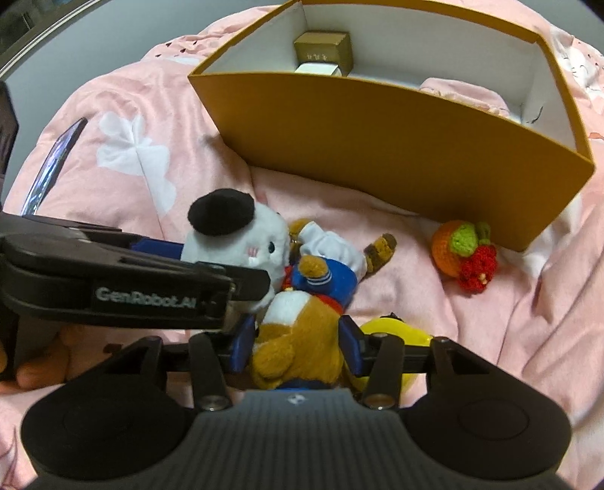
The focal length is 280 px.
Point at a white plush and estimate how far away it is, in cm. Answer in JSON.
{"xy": [257, 241], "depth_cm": 15.6}
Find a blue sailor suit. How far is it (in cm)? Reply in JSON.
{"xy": [339, 284], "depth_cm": 17.0}
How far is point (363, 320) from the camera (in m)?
0.187
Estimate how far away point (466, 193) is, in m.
0.170
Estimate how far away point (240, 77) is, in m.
0.177
